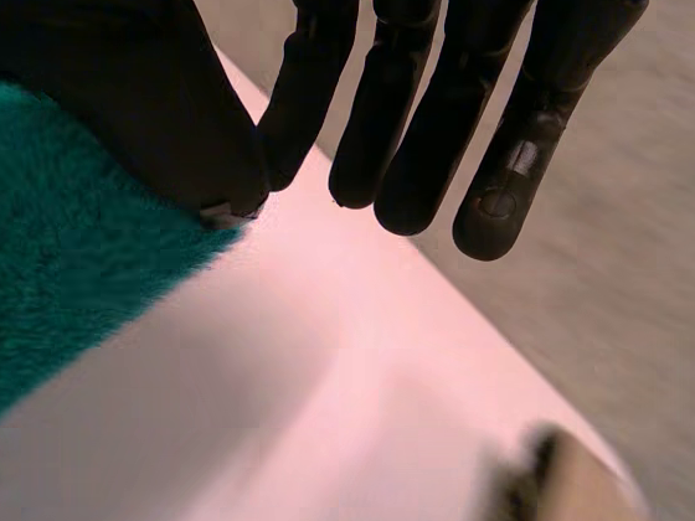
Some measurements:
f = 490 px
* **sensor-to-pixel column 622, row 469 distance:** 545 millimetres
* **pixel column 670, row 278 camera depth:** 494 millimetres
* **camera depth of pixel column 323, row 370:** 297 millimetres
